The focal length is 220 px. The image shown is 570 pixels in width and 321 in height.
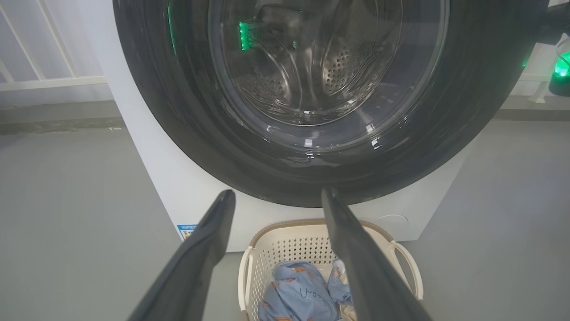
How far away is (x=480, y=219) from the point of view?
0.617 meters

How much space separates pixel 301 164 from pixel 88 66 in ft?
3.840

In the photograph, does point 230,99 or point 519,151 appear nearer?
point 230,99

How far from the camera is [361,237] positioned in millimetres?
77

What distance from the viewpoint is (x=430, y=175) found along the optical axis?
0.415 metres

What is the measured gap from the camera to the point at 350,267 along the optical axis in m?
0.075

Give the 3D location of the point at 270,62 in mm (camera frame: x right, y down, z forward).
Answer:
(-20, -139, 331)

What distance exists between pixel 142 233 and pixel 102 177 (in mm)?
360

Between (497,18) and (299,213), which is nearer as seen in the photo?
(497,18)

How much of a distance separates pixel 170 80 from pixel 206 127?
76 millimetres

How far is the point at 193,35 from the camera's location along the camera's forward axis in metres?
0.260

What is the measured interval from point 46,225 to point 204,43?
0.755 meters

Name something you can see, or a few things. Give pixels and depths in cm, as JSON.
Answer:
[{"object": "white railing", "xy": [54, 82], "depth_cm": 96.3}]

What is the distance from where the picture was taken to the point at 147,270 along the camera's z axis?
50.4cm

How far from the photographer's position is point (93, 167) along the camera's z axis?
82.8cm

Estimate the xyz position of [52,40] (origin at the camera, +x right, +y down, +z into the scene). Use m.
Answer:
(-0.986, -0.487, 0.875)

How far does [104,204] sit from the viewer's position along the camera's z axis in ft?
2.209
